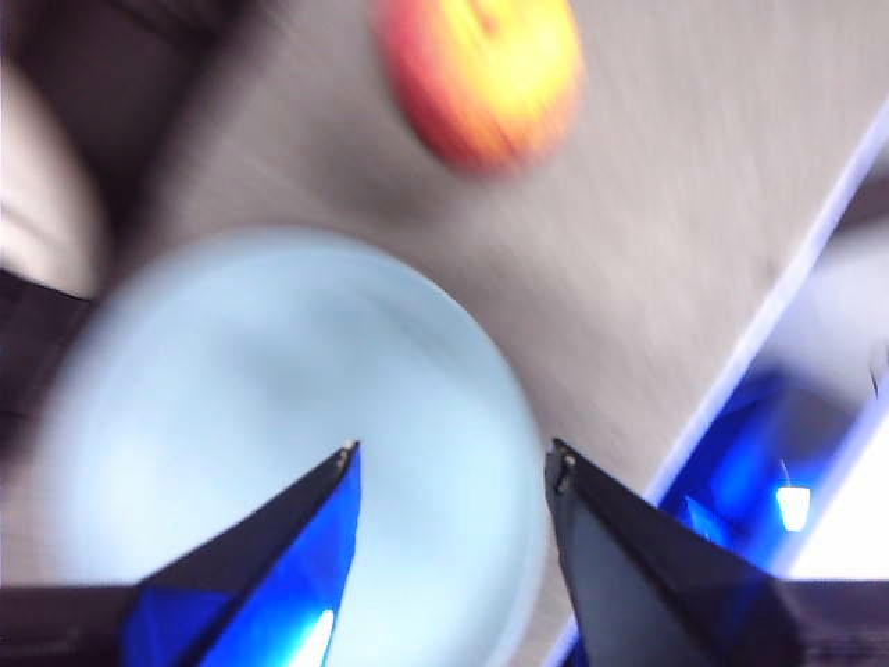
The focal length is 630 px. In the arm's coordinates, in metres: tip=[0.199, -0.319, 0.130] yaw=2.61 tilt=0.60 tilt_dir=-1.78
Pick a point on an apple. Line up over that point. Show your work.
Apple: at (482, 72)
Where the gripper would land: (519, 462)
Offset right in the picture ≈ -0.001 m
Offset up in the picture ≈ 0.128 m
Picture right, in the arm's axes = (cos(yaw), sin(yaw)) = (cos(2.61), sin(2.61)) = (-0.862, 0.507)
Picture up, in the arm's axes = (-sin(yaw), cos(yaw)) = (-0.507, -0.862)
Move = offset right * picture right + offset up * picture up = -0.001 * (-0.862, 0.507) + 0.128 * (-0.507, -0.862) = (-0.064, -0.111) m
Goal = tip + move = (0.199, -0.319) + (-0.064, -0.111) = (0.135, -0.430) m
Length of the move = sqrt((-0.064)^2 + (-0.111)^2) = 0.128 m
Lined up before moving (within 0.02 m)? 0.128 >= 0.02, so no
